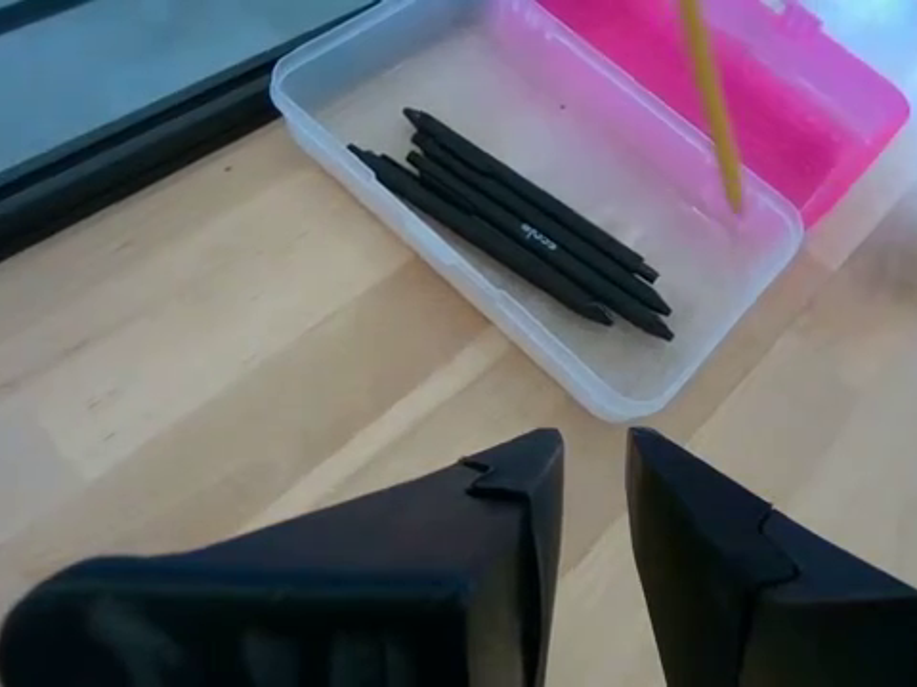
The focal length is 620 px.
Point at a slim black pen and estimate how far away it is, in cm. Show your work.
Location: (480, 235)
Opposite edges: (351, 147), (612, 324)
Span in pixels = √((612 − 351)² + (324 − 147)²) = 315 px
Physical span ≈ 14.4 cm
Distance from the camera = focal length × physical span ÷ span in pixels = 620 × 14.4 ÷ 315 = 28.3 cm
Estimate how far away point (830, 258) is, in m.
0.323
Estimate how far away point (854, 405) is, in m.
0.287
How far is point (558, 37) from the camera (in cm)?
30.3
